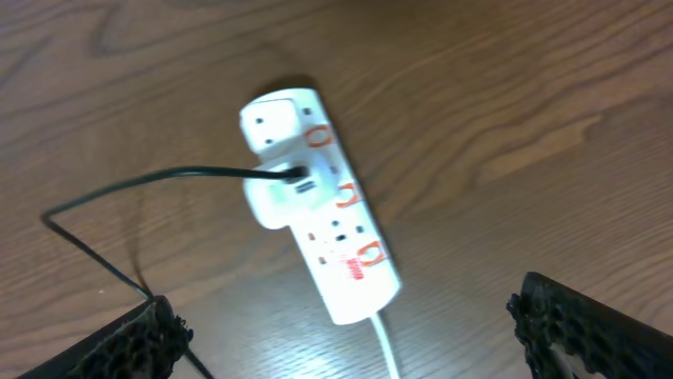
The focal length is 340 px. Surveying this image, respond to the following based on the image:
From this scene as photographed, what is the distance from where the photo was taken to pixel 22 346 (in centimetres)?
33.6

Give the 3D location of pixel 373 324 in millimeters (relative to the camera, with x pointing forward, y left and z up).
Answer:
(316, -38, -127)

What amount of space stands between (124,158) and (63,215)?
8.4 cm

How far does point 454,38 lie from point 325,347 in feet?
1.014

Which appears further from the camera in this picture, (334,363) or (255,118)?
(334,363)

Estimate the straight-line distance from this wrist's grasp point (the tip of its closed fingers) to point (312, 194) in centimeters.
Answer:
16.8

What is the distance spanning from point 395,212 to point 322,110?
0.113 meters

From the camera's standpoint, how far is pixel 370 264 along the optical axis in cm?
29.0

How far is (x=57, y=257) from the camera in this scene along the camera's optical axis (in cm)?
33.1

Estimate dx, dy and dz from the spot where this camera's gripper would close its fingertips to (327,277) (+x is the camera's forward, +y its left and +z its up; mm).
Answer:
(196, 5, -41)

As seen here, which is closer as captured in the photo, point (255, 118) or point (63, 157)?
point (255, 118)

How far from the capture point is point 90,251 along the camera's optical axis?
12.89 inches

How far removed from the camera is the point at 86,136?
0.326 metres

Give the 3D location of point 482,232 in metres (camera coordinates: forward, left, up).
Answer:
(0.311, -0.136, -0.040)

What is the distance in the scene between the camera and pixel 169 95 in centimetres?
32.1

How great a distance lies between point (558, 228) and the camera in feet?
1.008

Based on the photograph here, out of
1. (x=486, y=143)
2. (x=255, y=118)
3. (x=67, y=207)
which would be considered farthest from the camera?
(x=67, y=207)

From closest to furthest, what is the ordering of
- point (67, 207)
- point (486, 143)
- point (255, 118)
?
1. point (255, 118)
2. point (486, 143)
3. point (67, 207)

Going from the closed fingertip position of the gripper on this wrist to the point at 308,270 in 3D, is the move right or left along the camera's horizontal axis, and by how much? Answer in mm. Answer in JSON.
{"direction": "left", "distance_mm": 23}

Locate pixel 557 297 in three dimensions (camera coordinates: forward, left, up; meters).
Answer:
(0.080, -0.053, -0.026)

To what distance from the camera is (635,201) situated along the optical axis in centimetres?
30.3

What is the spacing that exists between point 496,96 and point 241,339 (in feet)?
1.075

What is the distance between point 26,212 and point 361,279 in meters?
0.332

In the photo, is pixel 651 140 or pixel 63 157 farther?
pixel 63 157

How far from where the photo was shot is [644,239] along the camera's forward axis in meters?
0.304

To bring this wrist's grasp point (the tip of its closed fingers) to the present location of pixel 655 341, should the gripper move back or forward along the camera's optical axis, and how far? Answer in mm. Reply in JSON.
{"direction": "back", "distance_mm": 34}

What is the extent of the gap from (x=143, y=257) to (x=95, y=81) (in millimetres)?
175
